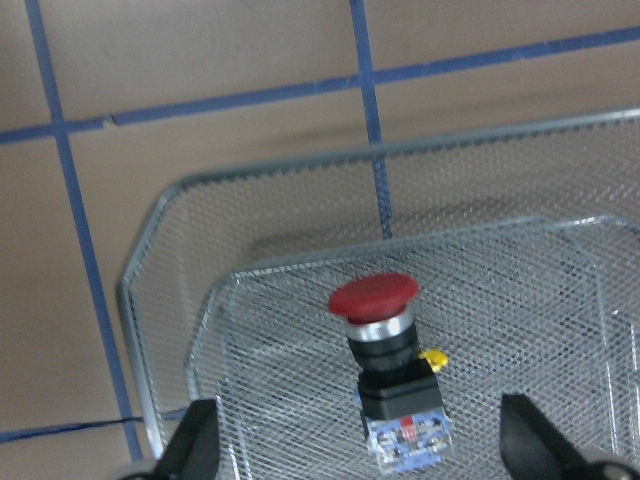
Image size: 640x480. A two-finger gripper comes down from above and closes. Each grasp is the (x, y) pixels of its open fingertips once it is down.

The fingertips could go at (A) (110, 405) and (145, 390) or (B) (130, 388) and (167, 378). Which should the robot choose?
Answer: B

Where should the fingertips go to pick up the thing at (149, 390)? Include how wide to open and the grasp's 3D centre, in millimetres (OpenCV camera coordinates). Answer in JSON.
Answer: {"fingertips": [[115, 343], [166, 338]], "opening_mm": 42, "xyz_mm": [-147, 82, 378]}

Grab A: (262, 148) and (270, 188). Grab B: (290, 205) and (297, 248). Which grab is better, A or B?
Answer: A

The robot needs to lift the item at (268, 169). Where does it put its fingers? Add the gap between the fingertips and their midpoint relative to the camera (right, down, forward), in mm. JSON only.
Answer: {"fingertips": [[257, 147], [263, 191]], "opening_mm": 34, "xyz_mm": [-48, -55, 360]}

